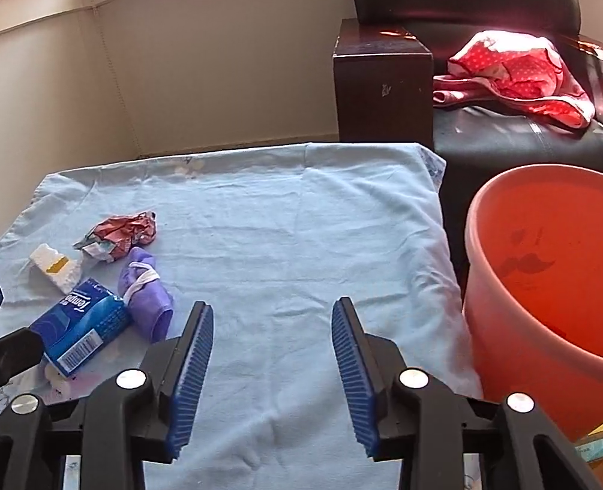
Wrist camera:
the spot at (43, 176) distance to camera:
0.976 m
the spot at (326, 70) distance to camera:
1.251 m
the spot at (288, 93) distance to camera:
1.325 m
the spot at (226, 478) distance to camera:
0.166 m
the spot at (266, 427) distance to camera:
0.188 m
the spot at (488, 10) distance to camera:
0.865 m
